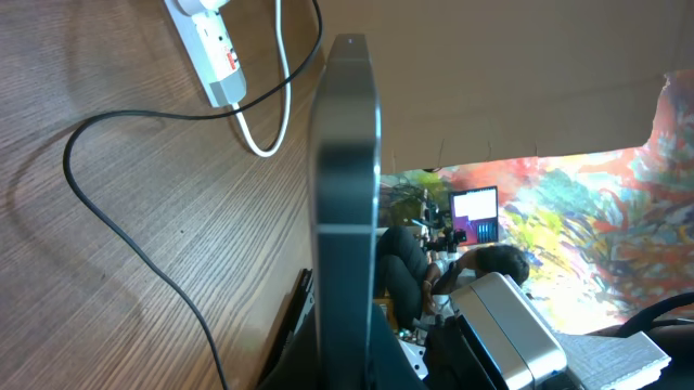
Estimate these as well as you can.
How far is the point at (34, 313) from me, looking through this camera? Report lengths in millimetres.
~233 millimetres

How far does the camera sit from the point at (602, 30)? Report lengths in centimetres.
~63.9 centimetres

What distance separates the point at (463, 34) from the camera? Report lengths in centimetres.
~68.3 centimetres

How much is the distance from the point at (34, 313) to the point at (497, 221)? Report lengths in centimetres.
~247.9 centimetres

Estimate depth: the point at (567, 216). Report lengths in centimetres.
~242.7 centimetres

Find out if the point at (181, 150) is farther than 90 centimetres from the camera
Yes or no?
No

